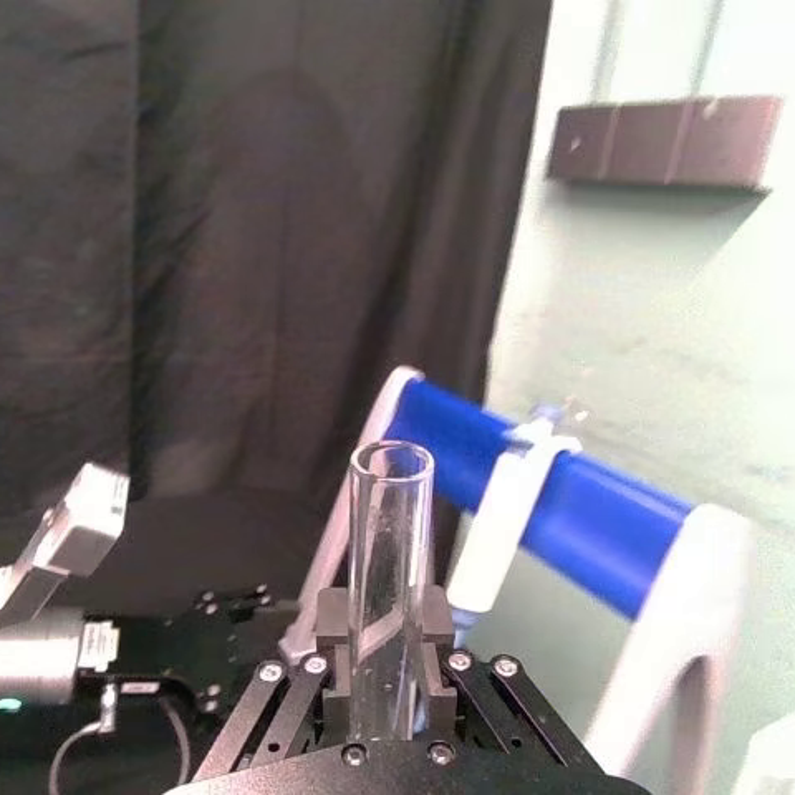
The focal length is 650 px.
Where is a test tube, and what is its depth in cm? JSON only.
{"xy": [390, 459], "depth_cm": 13.0}
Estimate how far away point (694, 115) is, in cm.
66.7
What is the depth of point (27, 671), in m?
0.371
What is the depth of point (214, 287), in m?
0.795
